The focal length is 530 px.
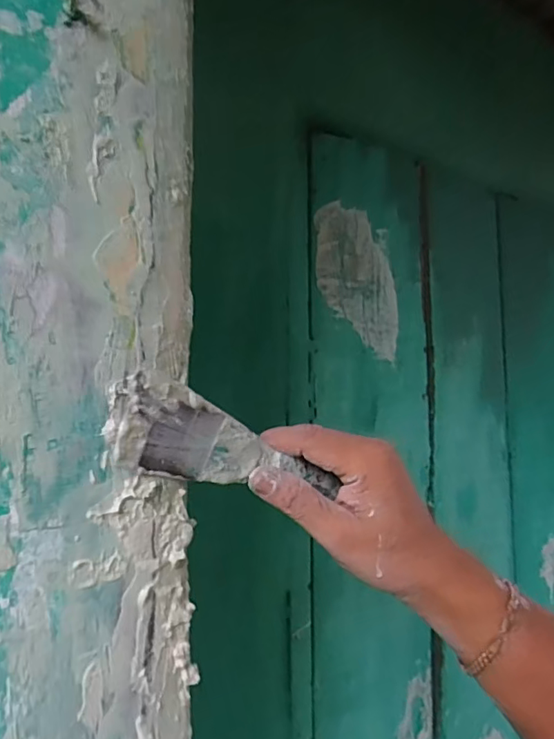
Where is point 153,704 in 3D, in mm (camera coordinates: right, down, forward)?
(-58, 156, 249)

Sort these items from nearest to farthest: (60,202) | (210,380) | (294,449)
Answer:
(60,202) → (294,449) → (210,380)

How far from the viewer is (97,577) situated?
242mm

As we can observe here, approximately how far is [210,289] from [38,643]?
42.8 cm

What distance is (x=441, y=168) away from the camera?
82.0 cm

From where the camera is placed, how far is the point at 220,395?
1.944ft

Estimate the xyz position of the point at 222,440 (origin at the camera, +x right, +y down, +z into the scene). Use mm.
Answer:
(-30, 39, 294)

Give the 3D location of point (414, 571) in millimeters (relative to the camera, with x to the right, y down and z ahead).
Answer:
(74, 109, 287)

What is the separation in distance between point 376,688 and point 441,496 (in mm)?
256

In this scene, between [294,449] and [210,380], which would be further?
[210,380]

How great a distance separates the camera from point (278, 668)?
23.52 inches

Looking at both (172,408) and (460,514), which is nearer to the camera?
(172,408)

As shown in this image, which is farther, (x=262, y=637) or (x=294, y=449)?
(x=262, y=637)

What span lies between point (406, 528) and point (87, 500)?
16.6 cm

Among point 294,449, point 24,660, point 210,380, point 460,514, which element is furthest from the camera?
point 460,514

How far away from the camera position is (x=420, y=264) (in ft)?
2.503

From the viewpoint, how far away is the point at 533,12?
4.093ft

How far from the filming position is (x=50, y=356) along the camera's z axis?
243mm

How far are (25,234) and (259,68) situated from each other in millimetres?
482

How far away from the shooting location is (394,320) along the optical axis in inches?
28.47

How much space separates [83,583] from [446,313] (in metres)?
0.665

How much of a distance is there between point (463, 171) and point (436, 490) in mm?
517

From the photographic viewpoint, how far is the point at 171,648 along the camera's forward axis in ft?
0.843
